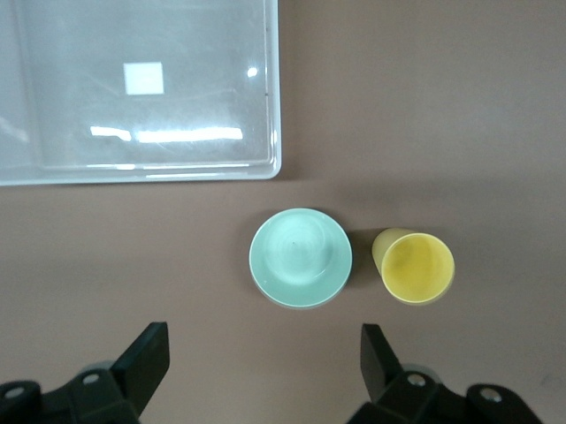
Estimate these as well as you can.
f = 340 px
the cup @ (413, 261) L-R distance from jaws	6.6 inches right
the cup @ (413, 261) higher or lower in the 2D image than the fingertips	higher
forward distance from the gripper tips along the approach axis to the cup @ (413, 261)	10.3 inches
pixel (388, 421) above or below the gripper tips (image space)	below
